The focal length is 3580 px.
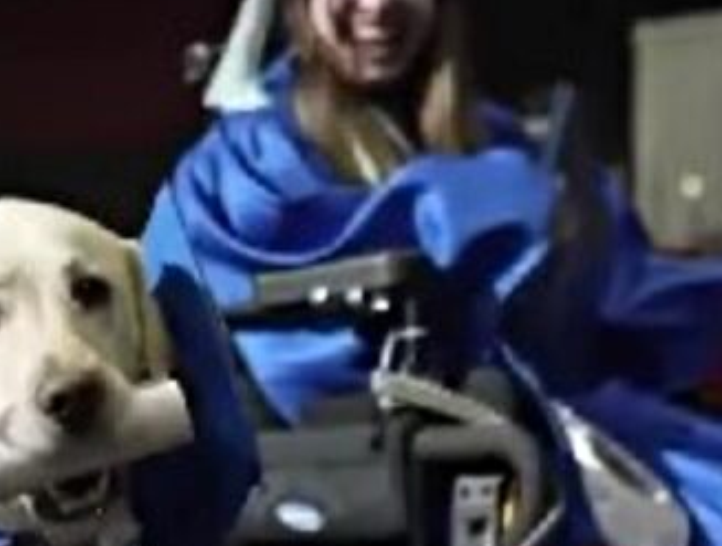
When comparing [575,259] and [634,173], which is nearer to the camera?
[575,259]

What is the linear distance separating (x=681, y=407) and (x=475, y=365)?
51cm

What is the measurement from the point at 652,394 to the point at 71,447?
2.16 m

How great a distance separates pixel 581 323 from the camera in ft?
22.0

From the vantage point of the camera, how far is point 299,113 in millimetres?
6817

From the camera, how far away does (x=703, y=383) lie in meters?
6.92

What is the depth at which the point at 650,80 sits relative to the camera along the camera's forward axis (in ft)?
32.9

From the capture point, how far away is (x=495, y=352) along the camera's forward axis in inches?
254

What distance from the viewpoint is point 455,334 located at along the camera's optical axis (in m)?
6.49

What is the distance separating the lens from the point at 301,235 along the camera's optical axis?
663 cm

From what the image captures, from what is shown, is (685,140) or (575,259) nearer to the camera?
(575,259)

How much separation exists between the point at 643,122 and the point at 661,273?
124 inches

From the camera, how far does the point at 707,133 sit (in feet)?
33.1

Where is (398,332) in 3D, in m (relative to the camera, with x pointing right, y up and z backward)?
(0.07, -0.11, -6.38)

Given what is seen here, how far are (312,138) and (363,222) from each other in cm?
30

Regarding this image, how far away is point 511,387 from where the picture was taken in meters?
6.28

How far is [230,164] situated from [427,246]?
482 millimetres

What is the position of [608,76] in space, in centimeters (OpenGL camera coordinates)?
(69, 55, -1002)

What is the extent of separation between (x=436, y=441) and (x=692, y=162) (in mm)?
3965

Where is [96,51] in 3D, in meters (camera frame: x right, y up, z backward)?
(-0.82, 0.68, -11.09)

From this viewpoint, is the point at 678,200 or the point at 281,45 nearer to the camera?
the point at 281,45
